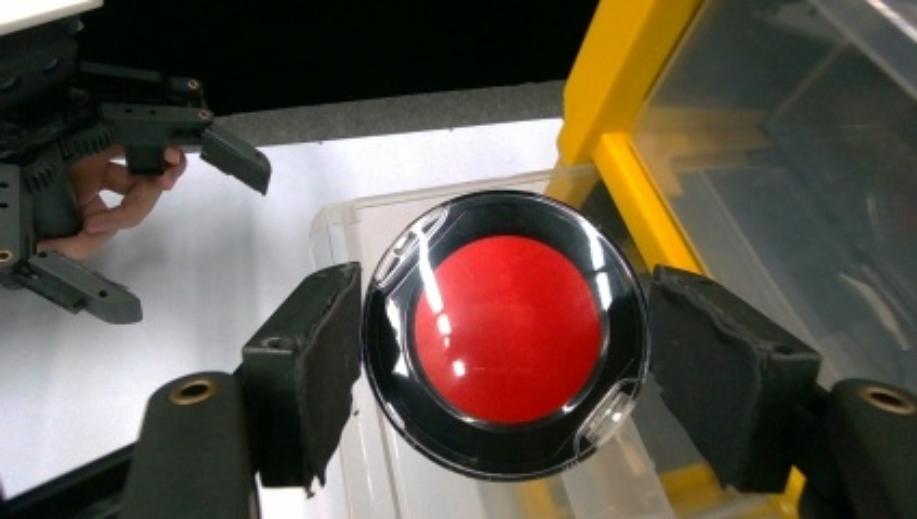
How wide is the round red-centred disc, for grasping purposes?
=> My estimate is 1.3 inches.
